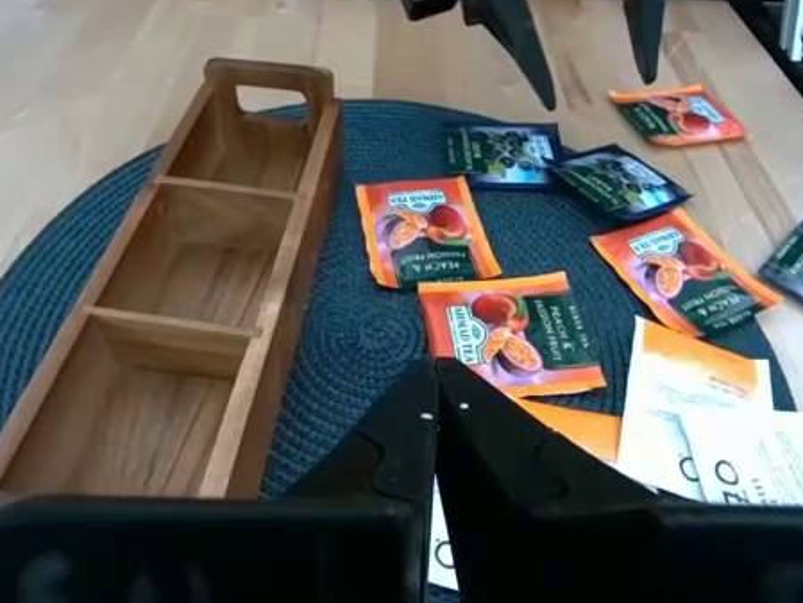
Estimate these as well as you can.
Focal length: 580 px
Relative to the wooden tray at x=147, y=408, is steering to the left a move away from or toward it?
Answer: toward
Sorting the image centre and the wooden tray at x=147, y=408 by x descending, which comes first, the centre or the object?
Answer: the centre
